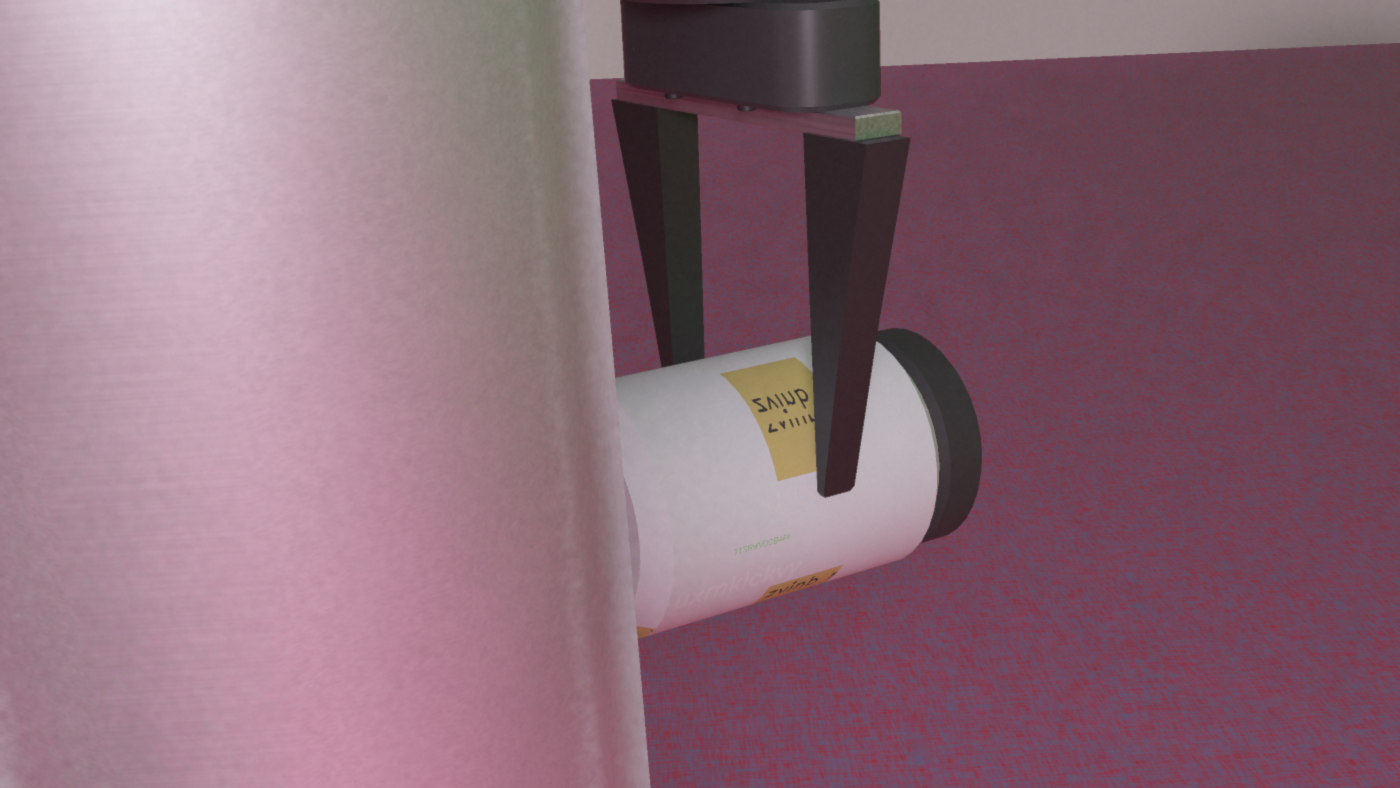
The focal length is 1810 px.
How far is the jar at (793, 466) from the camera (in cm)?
48.4
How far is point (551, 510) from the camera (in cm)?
13.0
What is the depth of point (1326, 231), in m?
2.30
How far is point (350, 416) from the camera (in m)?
0.12
